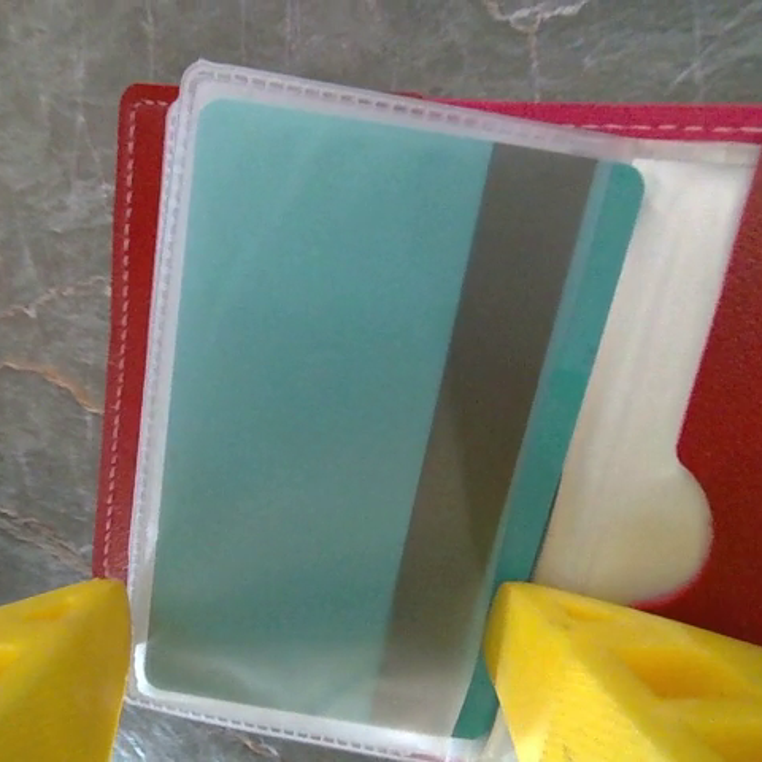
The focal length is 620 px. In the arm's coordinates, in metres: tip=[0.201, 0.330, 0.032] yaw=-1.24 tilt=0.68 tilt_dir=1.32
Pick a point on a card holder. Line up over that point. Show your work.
Card holder: pixel (761, 383)
Where the gripper would land: (340, 592)
Error right in the picture ≈ 0.053 m
Error up in the picture ≈ 0.036 m
Picture right, in the arm's axes = (cos(yaw), sin(yaw)) = (cos(-1.24), sin(-1.24)) = (0.325, -0.946)
Picture up, in the arm's axes = (-sin(yaw), cos(yaw)) = (0.946, 0.325)
Move = error right × picture right + error up × picture up = 0.053 × (0.325, -0.946) + 0.036 × (0.946, 0.325) = (0.051, -0.038) m
Target = tip + move = (0.201, 0.330) + (0.051, -0.038) = (0.252, 0.292) m
Length of the move = √(0.051² + (-0.038)²) = 0.064 m
Lined up before the move (within 0.02 m)? 0.064 ≥ 0.02, so no
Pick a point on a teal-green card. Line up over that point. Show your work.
Teal-green card: pixel (324, 399)
Where the gripper would land: (340, 592)
Error right in the picture ≈ -0.001 m
Error up in the picture ≈ 0.031 m
Picture right, in the arm's axes = (cos(yaw), sin(yaw)) = (cos(-1.24), sin(-1.24)) = (0.325, -0.946)
Picture up, in the arm's axes = (-sin(yaw), cos(yaw)) = (0.946, 0.325)
Move = error right × picture right + error up × picture up = -0.001 × (0.325, -0.946) + 0.031 × (0.946, 0.325) = (0.029, 0.011) m
Target = tip + move = (0.201, 0.330) + (0.029, 0.011) = (0.230, 0.341) m
Length of the move = √(0.029² + 0.011²) = 0.031 m
Lined up before the move (within 0.02 m)? 0.031 ≥ 0.02, so no
